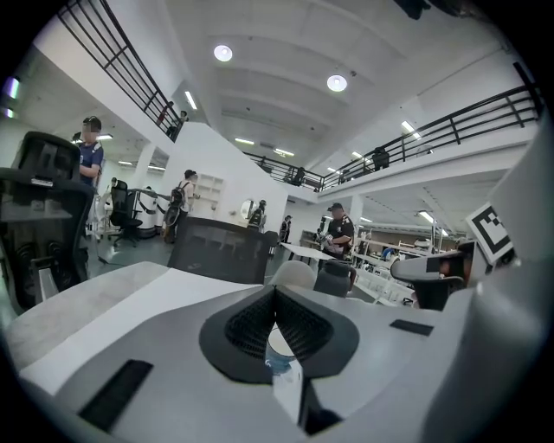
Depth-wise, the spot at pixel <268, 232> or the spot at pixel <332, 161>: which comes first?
spot at pixel <268, 232>
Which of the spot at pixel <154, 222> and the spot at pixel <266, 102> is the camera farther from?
spot at pixel <266, 102>
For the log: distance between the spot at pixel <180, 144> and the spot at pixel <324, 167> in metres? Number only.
6.86
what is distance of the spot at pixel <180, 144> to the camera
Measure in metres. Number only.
3.12
